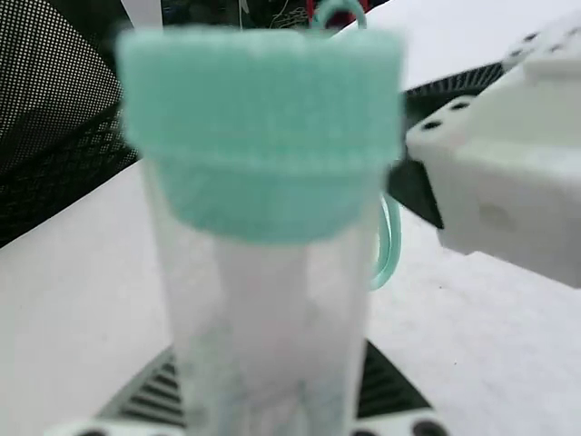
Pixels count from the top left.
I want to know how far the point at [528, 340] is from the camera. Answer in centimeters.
about 21.6 centimetres
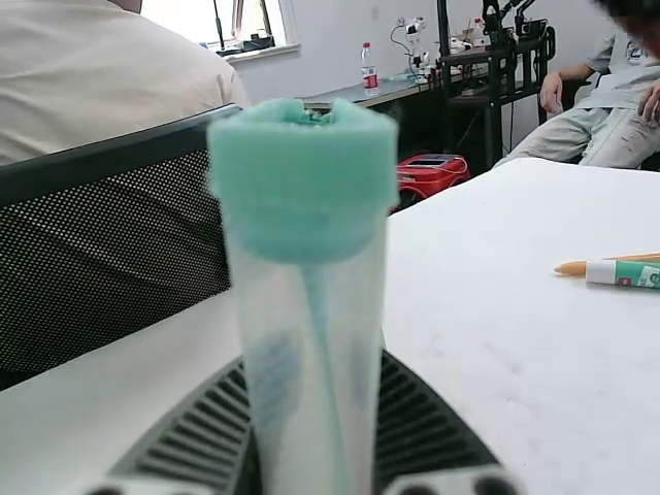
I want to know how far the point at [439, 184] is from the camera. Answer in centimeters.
about 189.1 centimetres
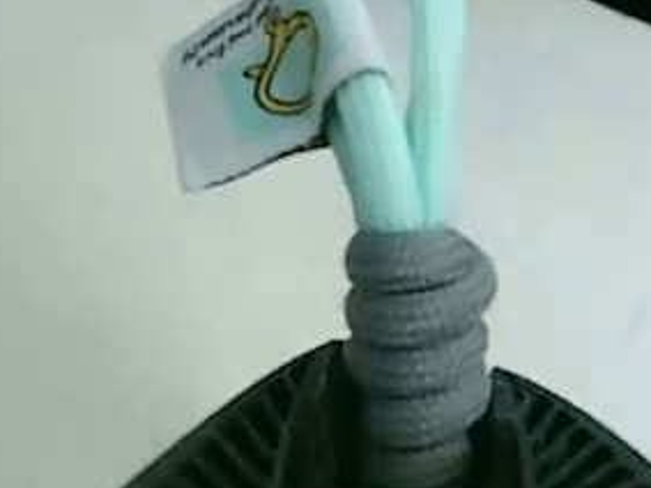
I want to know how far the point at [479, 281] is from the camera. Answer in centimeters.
about 12.4 centimetres
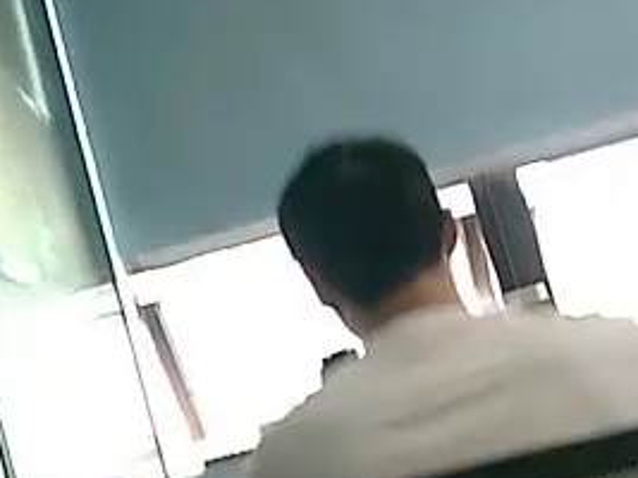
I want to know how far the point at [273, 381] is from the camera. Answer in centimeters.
about 246.0 centimetres
